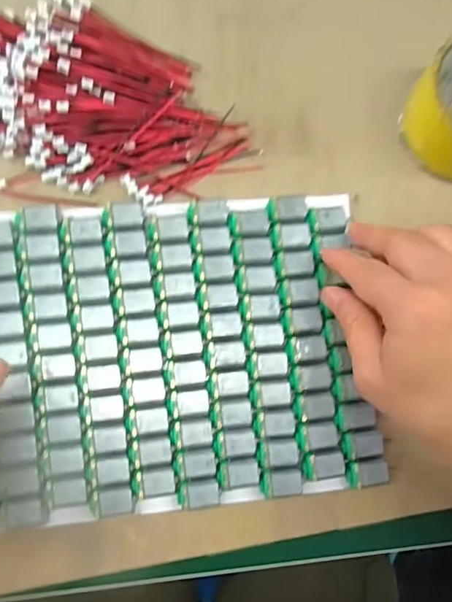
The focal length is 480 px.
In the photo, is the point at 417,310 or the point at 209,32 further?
the point at 209,32

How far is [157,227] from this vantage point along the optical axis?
330mm

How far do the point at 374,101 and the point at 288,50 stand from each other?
74 mm

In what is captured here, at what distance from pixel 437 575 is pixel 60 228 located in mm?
1145

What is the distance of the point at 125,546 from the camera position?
29.8 centimetres

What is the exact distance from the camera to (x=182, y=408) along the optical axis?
1.000ft

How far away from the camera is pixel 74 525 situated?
0.972 feet

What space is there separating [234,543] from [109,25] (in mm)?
370

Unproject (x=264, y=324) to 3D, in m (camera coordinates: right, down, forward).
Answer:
(0.026, 0.017, 0.321)

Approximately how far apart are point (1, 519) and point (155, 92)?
298mm

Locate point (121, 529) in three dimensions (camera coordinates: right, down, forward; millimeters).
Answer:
(-68, 149, 300)

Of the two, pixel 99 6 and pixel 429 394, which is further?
pixel 99 6

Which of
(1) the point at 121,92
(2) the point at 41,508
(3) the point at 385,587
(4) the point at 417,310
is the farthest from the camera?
(3) the point at 385,587

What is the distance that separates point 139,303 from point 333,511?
0.631 ft

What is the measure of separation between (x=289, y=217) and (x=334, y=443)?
15.6cm

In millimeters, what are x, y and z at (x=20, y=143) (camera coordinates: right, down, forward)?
(-134, -101, 338)

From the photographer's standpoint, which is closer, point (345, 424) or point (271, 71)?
point (345, 424)

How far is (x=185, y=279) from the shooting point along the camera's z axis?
324 mm

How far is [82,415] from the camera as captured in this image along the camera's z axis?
30.1 cm

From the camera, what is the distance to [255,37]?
381mm

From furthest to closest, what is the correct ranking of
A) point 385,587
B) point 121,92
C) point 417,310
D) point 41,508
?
point 385,587, point 121,92, point 41,508, point 417,310

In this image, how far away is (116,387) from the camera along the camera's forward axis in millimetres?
307

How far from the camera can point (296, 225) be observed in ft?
1.106
